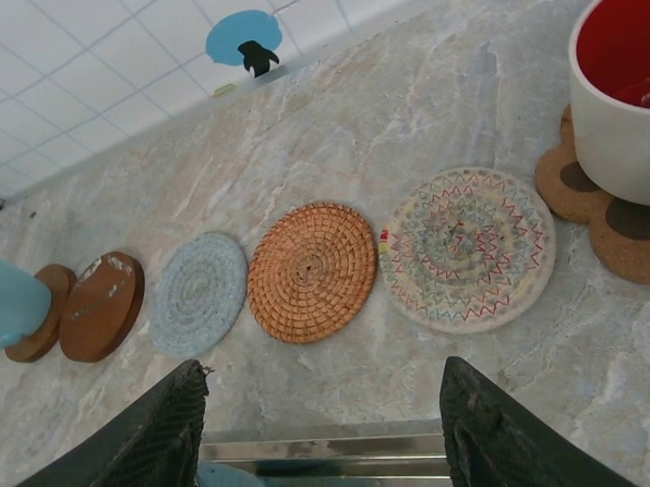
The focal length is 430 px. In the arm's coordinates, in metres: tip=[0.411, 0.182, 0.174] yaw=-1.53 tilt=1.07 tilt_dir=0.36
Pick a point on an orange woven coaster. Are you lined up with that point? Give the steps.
Orange woven coaster: at (313, 272)
Where the gripper would land if it went straight down: (482, 432)
Offset right in the picture ~ -0.096 m
Offset up in the picture ~ 0.108 m
Picture right, in the arm's axes = (cos(yaw), sin(yaw)) = (cos(-1.53), sin(-1.53)) = (0.041, -0.999)
Picture up, in the arm's axes = (-sin(yaw), cos(yaw)) = (0.999, 0.041)
Move = offset right * picture right + offset up * picture up = -0.096 * (0.041, -0.999) + 0.108 * (0.999, 0.041) = (0.104, 0.100) m
Goal = tip + move = (0.411, 0.182) + (0.104, 0.100) = (0.515, 0.282) m
Length of the move = sqrt(0.104**2 + 0.100**2) = 0.144 m
Lined up (within 0.02 m)? 0.144 >= 0.02, so no
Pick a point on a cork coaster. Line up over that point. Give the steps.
Cork coaster: at (605, 208)
Where the gripper would land if it went straight down: (482, 432)
Offset right in the picture ~ 0.084 m
Offset up in the picture ~ 0.104 m
Picture right, in the arm's axes = (cos(yaw), sin(yaw)) = (cos(-1.53), sin(-1.53)) = (0.041, -0.999)
Picture up, in the arm's axes = (-sin(yaw), cos(yaw)) = (0.999, 0.041)
Move = offset right * picture right + offset up * picture up = 0.084 * (0.041, -0.999) + 0.104 * (0.999, 0.041) = (0.107, -0.080) m
Goal = tip + move = (0.411, 0.182) + (0.107, -0.080) = (0.518, 0.102) m
Length of the move = sqrt(0.107**2 + (-0.080)**2) = 0.134 m
Already lined up (within 0.02 m)? 0.134 >= 0.02, so no
